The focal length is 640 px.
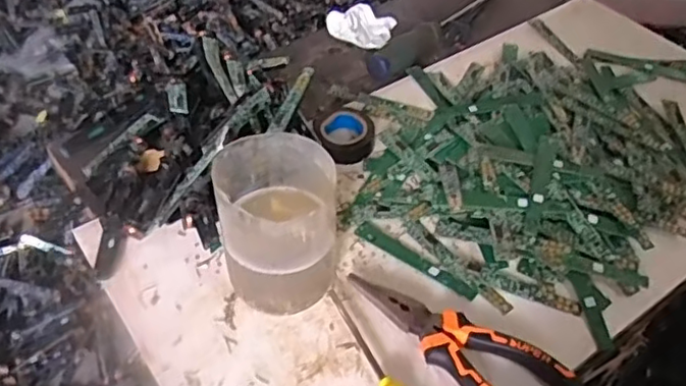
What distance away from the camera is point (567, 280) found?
1.493 feet

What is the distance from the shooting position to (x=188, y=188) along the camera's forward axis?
45.5cm

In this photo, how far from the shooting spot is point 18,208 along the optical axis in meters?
1.043

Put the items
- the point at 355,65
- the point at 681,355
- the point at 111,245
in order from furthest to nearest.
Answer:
the point at 681,355 > the point at 355,65 > the point at 111,245

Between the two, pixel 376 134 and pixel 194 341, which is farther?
pixel 376 134

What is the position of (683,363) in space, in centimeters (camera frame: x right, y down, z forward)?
(40.8, 20.4, 78.1)

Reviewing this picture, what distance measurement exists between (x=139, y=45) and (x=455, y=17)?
81.8 centimetres

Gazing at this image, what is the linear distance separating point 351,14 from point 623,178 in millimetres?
315

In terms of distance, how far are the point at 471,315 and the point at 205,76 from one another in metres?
0.306

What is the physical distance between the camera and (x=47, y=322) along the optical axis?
2.929ft

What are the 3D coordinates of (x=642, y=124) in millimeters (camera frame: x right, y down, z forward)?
(258, -59, 559)

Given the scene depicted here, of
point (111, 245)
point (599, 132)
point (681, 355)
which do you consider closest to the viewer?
point (111, 245)

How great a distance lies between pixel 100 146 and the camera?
0.532m

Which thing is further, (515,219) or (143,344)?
(515,219)

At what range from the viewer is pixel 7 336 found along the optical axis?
871mm

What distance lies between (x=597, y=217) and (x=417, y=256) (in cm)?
13.8

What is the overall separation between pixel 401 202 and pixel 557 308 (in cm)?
13.7

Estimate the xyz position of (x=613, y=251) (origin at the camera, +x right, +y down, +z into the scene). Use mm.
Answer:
(196, 42, 470)

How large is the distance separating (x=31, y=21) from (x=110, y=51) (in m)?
0.196

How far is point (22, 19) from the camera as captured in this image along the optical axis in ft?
4.329

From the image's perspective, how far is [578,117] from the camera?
0.553m

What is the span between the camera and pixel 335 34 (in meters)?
0.662

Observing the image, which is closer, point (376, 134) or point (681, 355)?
point (376, 134)
